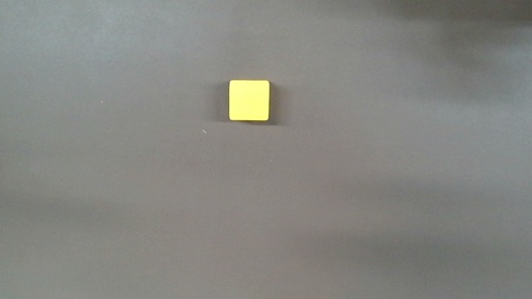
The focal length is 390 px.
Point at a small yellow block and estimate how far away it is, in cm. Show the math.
Pixel: (248, 94)
Endpoints: (229, 100), (269, 100)
Span in pixels = 269 - 229 = 40 px
Physical span: about 4.9 cm
Depth = focal length * physical span / span in pixels = 390 * 4.9 / 40 = 47.8 cm
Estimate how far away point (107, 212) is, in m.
0.579
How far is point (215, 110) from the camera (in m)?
0.538
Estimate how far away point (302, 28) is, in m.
0.509
